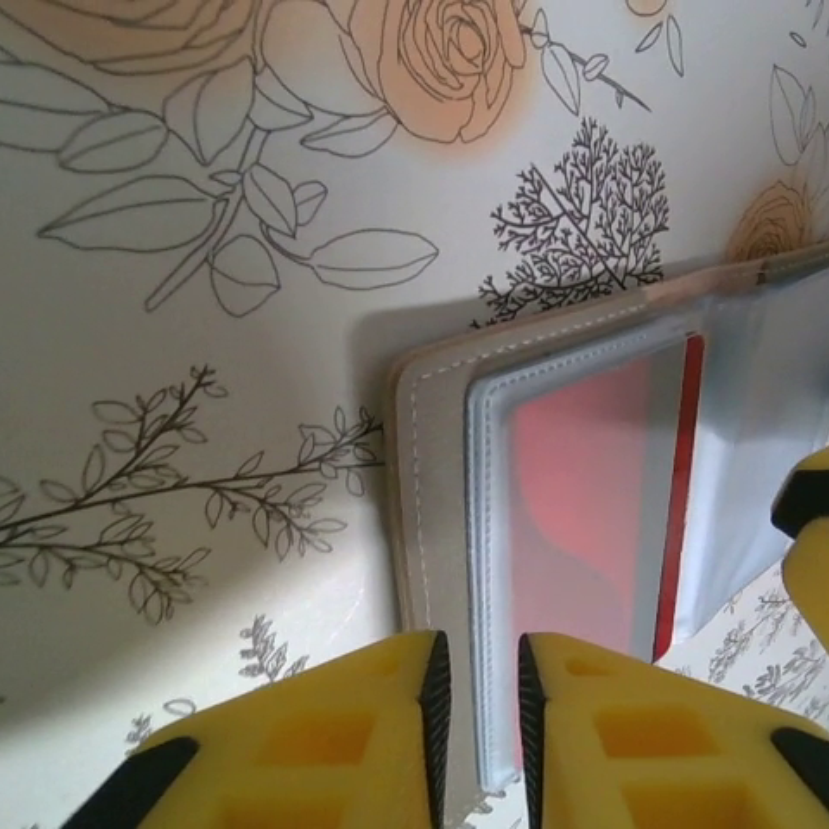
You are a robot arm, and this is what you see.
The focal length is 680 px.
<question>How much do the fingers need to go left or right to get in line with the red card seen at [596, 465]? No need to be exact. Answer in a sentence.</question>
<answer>The arm's lateral step to align the jaws with the red card seen at [596, 465] is 2 cm to the right.</answer>
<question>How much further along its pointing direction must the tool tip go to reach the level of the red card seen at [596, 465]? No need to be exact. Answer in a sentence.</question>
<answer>The red card seen at [596, 465] lies ahead of the gripper tips, along the gripper axis, by 4 cm.</answer>
